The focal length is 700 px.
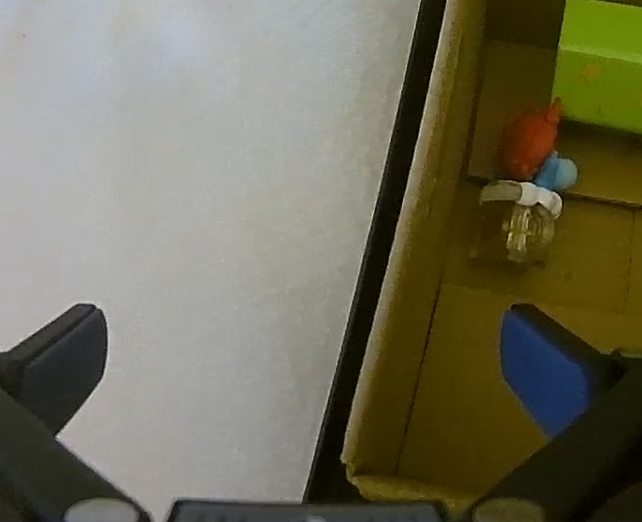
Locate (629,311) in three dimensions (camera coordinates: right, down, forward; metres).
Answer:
(0.111, 0.021, 0.235)

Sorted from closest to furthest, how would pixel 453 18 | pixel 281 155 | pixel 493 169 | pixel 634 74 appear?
pixel 453 18 → pixel 634 74 → pixel 493 169 → pixel 281 155

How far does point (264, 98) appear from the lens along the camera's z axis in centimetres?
30.5

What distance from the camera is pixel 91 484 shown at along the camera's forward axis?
0.069 metres

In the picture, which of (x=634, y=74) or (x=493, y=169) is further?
(x=493, y=169)

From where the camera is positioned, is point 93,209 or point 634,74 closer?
point 634,74

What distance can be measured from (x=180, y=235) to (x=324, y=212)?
2.41 inches

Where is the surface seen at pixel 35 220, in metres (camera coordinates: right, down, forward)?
(-0.132, -0.016, 0.304)

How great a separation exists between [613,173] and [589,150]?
1.3 centimetres

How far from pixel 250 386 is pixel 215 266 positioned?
52mm

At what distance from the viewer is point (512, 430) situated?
227 mm

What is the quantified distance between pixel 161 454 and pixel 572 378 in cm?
18.7

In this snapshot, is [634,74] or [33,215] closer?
[634,74]

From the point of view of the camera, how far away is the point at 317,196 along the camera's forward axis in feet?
0.926

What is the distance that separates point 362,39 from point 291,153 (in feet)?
0.218

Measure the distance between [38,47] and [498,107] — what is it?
0.248 meters

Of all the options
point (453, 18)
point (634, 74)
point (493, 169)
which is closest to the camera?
point (453, 18)

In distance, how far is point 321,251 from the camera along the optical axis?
273 millimetres

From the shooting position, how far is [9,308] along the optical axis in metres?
0.290

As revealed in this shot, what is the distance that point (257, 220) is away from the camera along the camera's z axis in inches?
11.14

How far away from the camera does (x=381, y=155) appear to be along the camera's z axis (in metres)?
0.284

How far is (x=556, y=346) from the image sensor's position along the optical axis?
113 millimetres

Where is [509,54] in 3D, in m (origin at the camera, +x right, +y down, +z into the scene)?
(0.080, -0.085, 0.275)
